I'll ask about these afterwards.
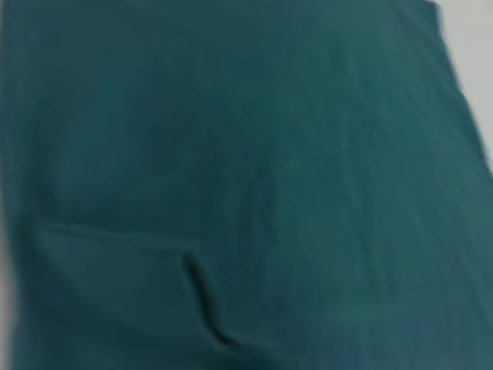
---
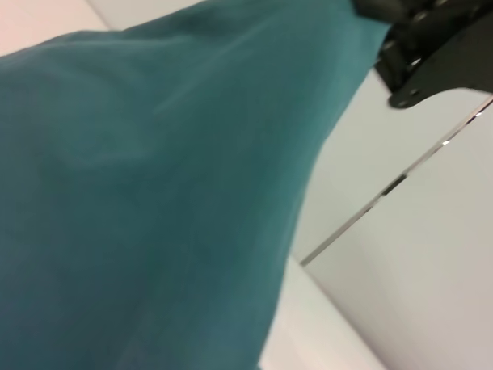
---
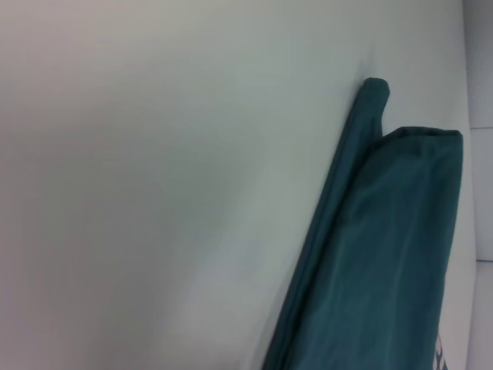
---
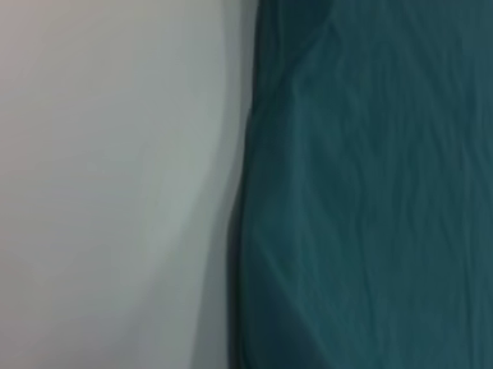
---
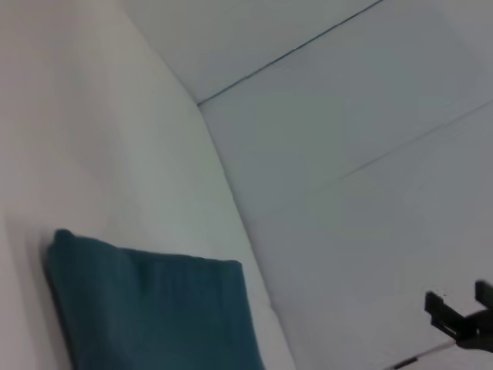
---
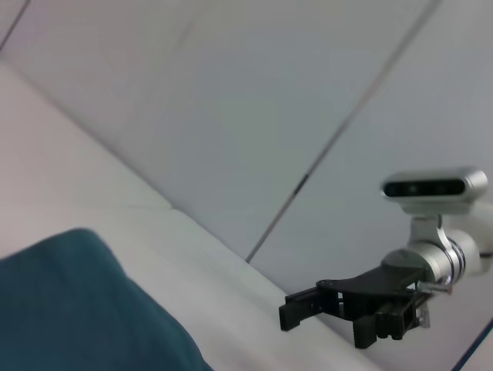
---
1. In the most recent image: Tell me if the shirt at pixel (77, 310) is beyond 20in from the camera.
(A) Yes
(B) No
(B) No
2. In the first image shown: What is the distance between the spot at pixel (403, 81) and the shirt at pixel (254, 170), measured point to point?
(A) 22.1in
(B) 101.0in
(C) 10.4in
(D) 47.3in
(C) 10.4in
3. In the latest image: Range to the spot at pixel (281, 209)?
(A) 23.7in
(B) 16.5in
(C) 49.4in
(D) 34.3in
(D) 34.3in
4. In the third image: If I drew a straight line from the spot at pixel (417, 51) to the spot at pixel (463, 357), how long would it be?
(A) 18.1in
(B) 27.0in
(B) 27.0in
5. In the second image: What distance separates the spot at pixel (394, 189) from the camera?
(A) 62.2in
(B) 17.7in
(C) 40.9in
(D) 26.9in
(D) 26.9in
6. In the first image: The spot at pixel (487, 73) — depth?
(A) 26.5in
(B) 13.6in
(A) 26.5in
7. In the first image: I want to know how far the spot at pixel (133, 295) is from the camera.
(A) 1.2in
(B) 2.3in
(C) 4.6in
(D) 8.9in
(D) 8.9in
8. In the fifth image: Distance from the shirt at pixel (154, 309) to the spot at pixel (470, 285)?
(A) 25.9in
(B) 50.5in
(A) 25.9in
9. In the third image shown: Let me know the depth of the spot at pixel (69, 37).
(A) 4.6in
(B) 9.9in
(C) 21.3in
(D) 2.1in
(A) 4.6in
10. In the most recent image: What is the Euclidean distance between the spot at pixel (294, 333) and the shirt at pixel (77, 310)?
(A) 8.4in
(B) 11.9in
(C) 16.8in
(C) 16.8in
